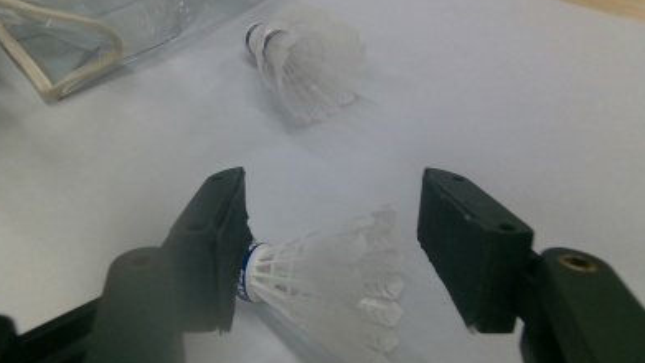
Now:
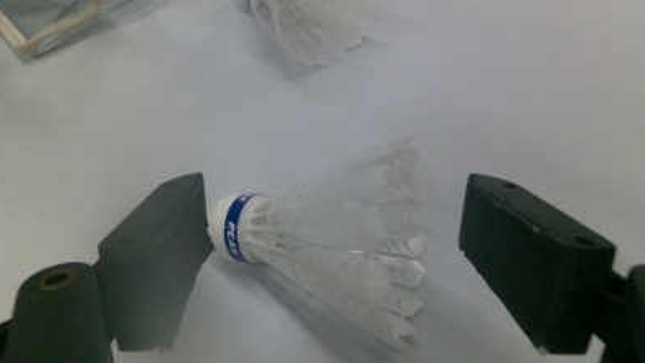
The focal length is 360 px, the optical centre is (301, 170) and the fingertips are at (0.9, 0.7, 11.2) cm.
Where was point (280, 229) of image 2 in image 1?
[282, 277]
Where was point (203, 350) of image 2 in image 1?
out of view
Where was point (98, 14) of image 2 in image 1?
[117, 60]
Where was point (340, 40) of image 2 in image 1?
[335, 97]
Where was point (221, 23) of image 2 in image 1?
[229, 74]
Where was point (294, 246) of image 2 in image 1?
[293, 291]
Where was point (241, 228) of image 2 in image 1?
[248, 274]
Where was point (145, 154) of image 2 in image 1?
[160, 196]
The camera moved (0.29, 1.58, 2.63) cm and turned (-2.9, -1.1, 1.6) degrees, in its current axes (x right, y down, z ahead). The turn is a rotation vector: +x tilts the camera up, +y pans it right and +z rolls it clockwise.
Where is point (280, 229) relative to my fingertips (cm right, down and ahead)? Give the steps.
Match in image 1: (282, 277)
Lens distortion: small
Without the rotation = (282, 277) rotated by (2.9, 1.1, -1.6) degrees = (292, 258)
Shift in y = 258 - 229 = 29 px
Pixels from centre = 258 - 170 = 88 px
Depth = (focal length * move down - pixels from centre * move ahead) / shift = (360 * 1.58 - 88 * 2.63) / 29 = (568.8 - 231.44) / 29 = 337.36 / 29 = 11.6 cm
Right of the camera = (x - centre x) * depth / focal length = (280 - 301) * 11.6 / 360 = -0.7 cm
Down from the camera = (y - centre y) * depth / focal length = (229 - 170) * 11.6 / 360 = 1.9 cm
Offset = (right, down, depth) - fingertips = (-0.7, 1.9, 11.6) - (0.9, 0.7, 11.2) = (-1.6, 1.2, 0.4) cm
Between the fingers? maybe
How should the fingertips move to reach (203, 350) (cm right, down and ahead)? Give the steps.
Match in image 1: out of view, so can't triangulate
Estimated depth ~ 12.7 cm
Right of the camera = (x - centre x) * depth / focal length = (203 - 301) * 12.7 / 360 = -3.5 cm
Down from the camera = (y - centre y) * depth / focal length = (350 - 170) * 12.7 / 360 = 6.3 cm
Offset = (right, down, depth) - fingertips = (-3.5, 6.3, 12.7) - (0.9, 0.7, 11.2) = (-4.4, 5.6, 1.5) cm
Between the fingers? no
